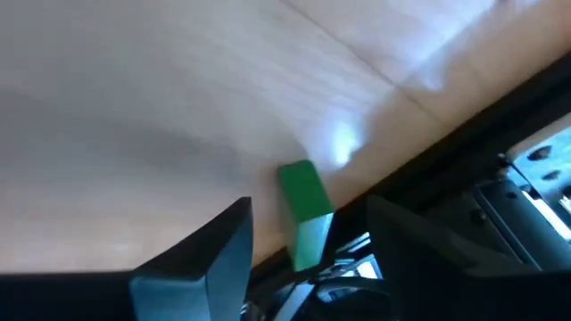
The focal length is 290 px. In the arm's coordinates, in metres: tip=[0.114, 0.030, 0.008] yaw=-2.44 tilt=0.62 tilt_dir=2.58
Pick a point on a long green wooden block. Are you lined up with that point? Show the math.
Long green wooden block: pixel (303, 214)
Going straight down, the gripper lands at: (313, 209)
Error right in the image ≈ -0.005 m
Error up in the image ≈ 0.004 m
Image right, in the arm's axes = (cos(yaw), sin(yaw)) = (cos(-2.44), sin(-2.44)) = (-0.764, -0.645)
Image up, in the arm's axes = (-sin(yaw), cos(yaw)) = (0.645, -0.764)
Move = error right × image right + error up × image up = -0.005 × (-0.764, -0.645) + 0.004 × (0.645, -0.764) = (0.006, 0.000) m
New position = tip + move = (0.114, 0.030) + (0.006, 0.000) = (0.120, 0.030) m
Length of the move = √(0.006² + 0.000²) = 0.006 m
Lined up (within 0.02 m)? 0.006 < 0.02, so yes
